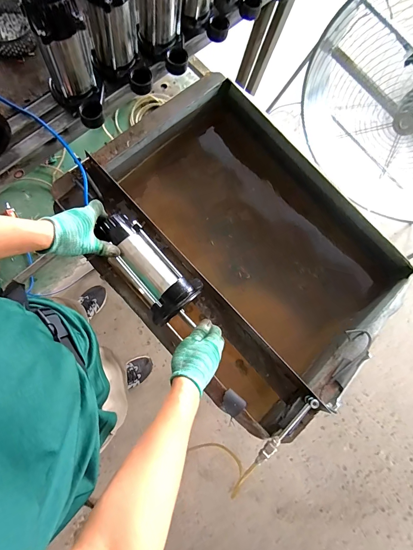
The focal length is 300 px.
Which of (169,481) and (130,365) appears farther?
(130,365)

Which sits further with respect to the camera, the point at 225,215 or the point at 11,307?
the point at 225,215

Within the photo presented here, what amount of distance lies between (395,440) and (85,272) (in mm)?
1648

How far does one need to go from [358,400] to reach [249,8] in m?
1.577

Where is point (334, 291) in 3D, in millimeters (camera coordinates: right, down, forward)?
(346, 46, 841)

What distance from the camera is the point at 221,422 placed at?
1.344 m

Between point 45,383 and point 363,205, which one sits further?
point 363,205

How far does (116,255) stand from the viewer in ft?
1.767

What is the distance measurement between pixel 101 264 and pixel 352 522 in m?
1.558

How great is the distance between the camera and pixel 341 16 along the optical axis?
992 millimetres

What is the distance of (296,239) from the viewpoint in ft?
2.867

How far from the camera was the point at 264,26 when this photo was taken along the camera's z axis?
3.754ft

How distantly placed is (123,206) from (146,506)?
55.0 centimetres

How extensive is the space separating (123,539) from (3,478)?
8.30 inches

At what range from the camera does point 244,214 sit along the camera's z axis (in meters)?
0.893

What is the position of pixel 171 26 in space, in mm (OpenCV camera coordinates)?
(-87, -604, 719)

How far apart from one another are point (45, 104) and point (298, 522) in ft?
5.804

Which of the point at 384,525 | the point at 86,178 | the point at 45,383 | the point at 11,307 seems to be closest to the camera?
the point at 45,383

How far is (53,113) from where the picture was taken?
27.35 inches

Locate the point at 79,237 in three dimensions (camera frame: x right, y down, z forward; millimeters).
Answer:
(-214, -62, 479)

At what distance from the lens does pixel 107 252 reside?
1.738 ft

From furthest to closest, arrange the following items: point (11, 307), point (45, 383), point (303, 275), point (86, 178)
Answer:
point (303, 275)
point (86, 178)
point (11, 307)
point (45, 383)

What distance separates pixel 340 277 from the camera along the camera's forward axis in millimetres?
847
